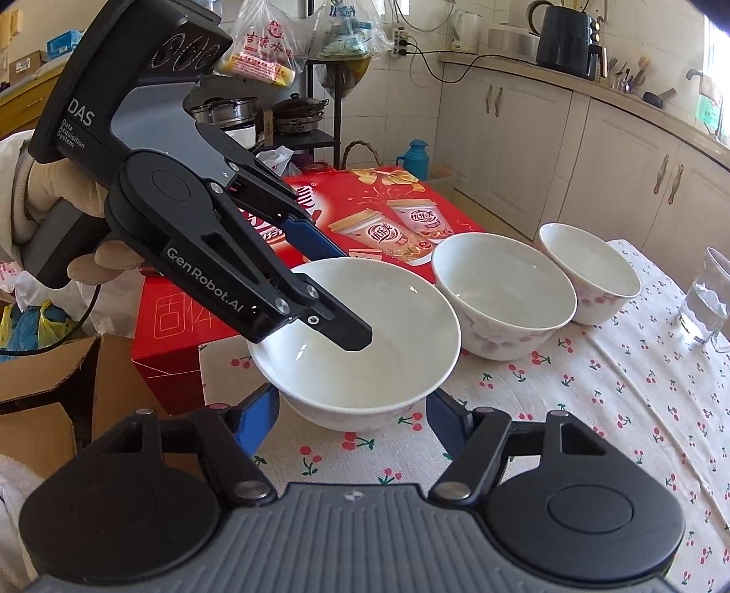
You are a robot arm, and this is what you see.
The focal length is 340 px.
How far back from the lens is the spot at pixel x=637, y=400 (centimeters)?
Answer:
~19.8 cm
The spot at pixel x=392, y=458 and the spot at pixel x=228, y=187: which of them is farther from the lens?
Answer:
The spot at pixel x=392, y=458
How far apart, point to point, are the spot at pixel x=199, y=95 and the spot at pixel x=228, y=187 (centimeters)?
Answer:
~132.6 cm
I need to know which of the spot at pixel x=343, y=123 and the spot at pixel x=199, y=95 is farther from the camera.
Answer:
The spot at pixel x=343, y=123
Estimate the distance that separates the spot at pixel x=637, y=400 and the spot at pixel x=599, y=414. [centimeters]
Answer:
~5.2 cm
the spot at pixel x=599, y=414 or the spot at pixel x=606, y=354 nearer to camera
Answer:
The spot at pixel x=599, y=414
